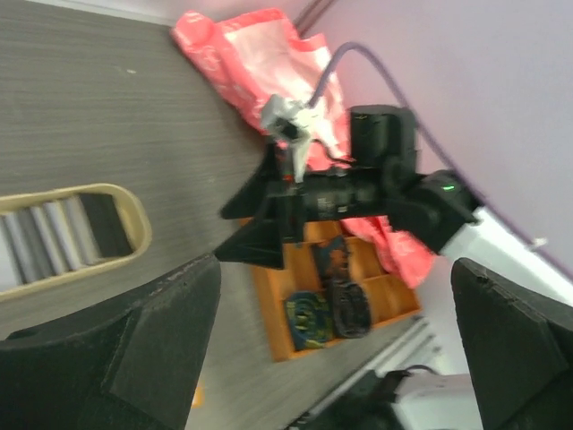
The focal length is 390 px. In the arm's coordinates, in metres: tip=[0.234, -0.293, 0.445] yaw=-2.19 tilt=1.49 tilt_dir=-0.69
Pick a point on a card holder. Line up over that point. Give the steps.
Card holder: pixel (44, 239)
Spot straight below the gripper: (74, 399)
Offset right in the picture ~ -0.088 m
Offset up in the picture ~ 0.148 m
Picture right, in the arm's axes = (cos(yaw), sin(yaw)) = (cos(-2.19), sin(-2.19)) = (-0.580, -0.814)
Picture up, in the arm's axes = (-sin(yaw), cos(yaw)) = (0.814, -0.580)
Move = offset right * picture right + offset up * picture up = -0.088 * (-0.580, -0.814) + 0.148 * (0.814, -0.580) = (0.172, -0.014) m
New position = tip + move = (0.234, -0.293) + (0.172, -0.014) = (0.406, -0.307) m
Length of the move = sqrt(0.172**2 + (-0.014)**2) = 0.173 m
Lined up already (within 0.02 m)? 0.173 >= 0.02, so no
